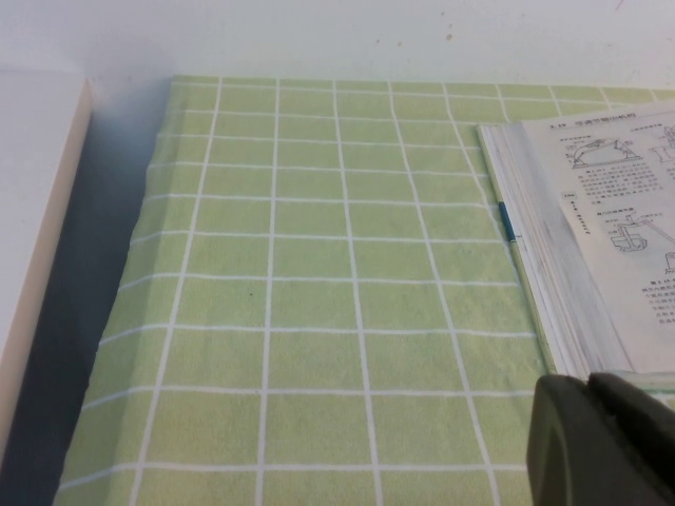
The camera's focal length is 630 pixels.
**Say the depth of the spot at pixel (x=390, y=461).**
0.285 m

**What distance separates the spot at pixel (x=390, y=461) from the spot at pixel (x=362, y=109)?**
0.353 m

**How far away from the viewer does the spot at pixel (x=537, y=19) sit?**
0.573 m

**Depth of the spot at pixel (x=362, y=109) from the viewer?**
0.559 m

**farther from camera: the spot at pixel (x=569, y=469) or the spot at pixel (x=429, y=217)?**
the spot at pixel (x=429, y=217)

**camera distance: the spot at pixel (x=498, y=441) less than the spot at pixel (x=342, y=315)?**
yes

